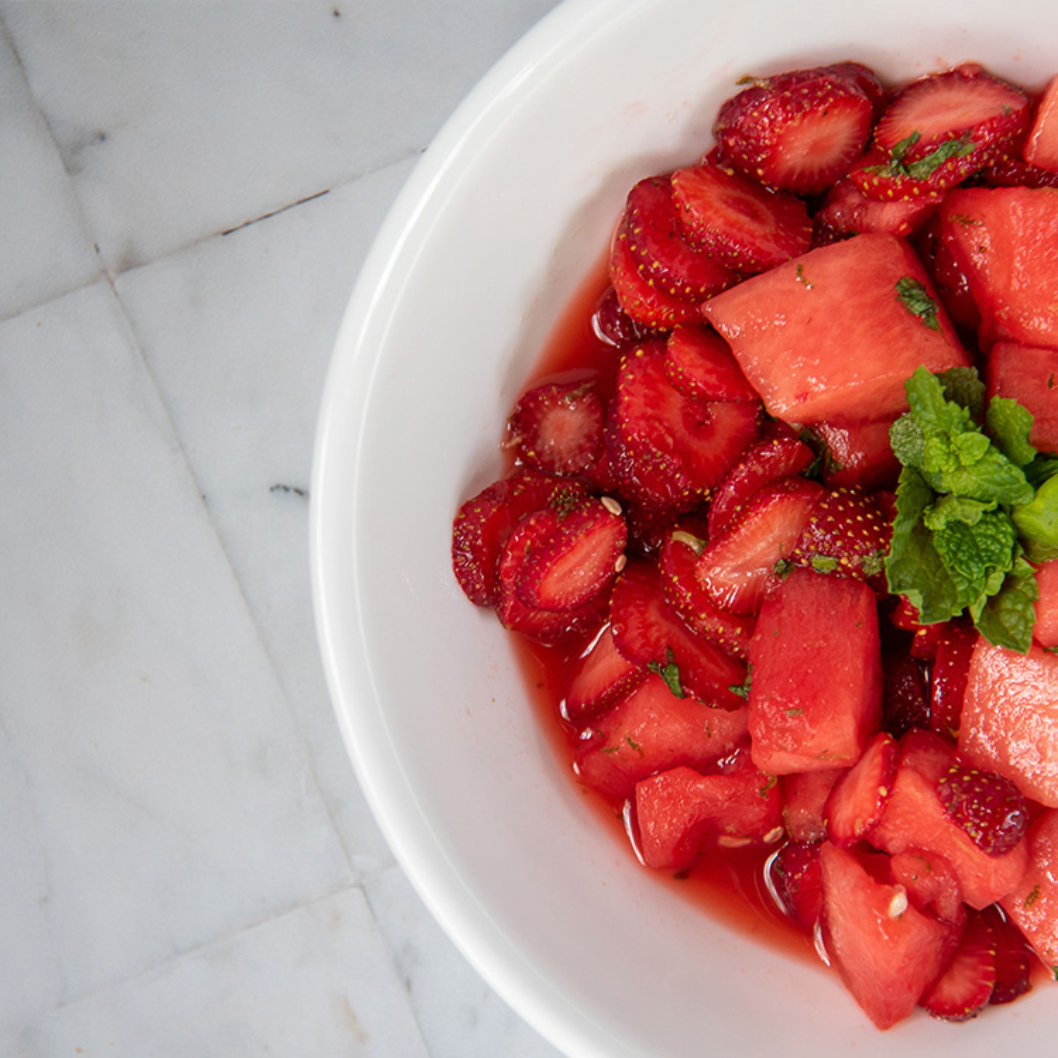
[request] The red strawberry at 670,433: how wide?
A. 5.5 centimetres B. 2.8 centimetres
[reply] B
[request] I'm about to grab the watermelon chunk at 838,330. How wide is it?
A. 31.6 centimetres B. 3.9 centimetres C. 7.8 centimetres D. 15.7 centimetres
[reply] B
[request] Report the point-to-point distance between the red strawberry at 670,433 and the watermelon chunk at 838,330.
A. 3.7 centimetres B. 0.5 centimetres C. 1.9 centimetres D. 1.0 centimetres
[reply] A
